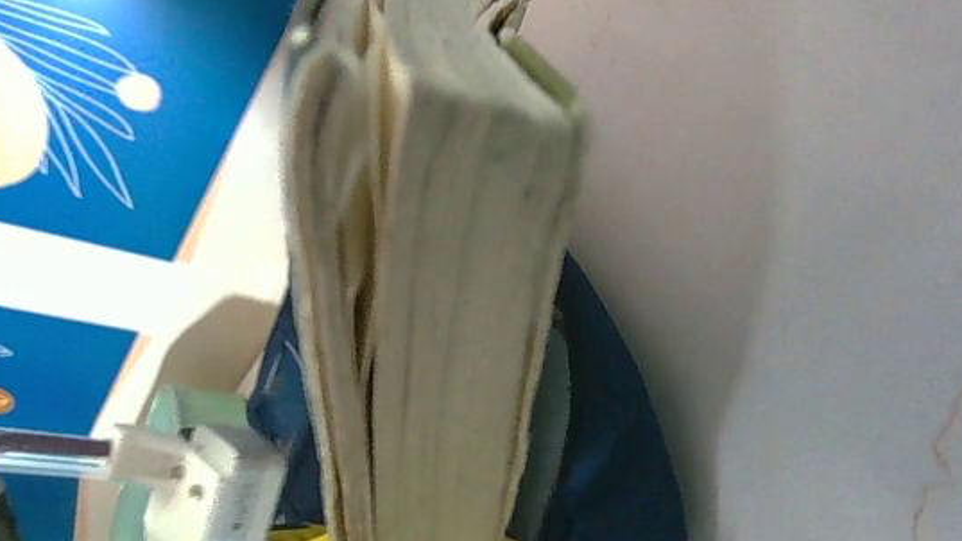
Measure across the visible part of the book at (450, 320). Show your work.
Actual span: about 1.8 cm
Endpoints: (298, 320), (549, 320)
Span in the image = 549 - 298 = 251 px
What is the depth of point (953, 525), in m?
0.234
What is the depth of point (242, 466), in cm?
26.6
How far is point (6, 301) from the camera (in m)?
0.743
